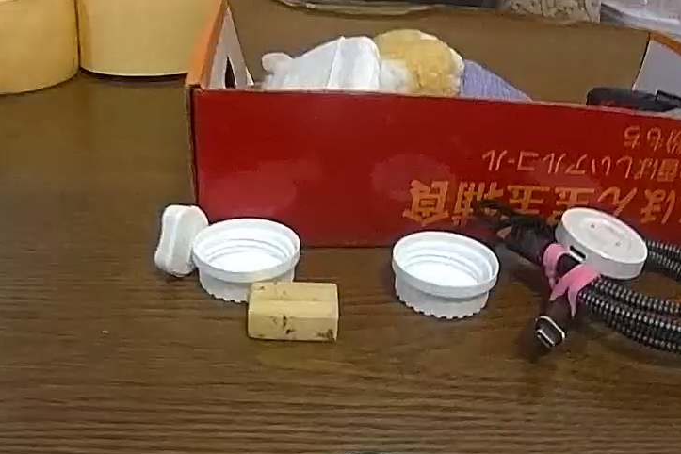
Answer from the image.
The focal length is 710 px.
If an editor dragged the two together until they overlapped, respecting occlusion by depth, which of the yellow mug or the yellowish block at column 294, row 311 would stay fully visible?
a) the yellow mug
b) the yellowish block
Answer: b
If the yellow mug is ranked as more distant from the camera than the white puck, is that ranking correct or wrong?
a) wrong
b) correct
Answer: b
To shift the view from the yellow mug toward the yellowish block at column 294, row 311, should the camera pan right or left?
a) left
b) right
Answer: b
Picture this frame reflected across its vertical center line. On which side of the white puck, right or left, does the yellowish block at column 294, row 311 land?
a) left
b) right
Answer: b
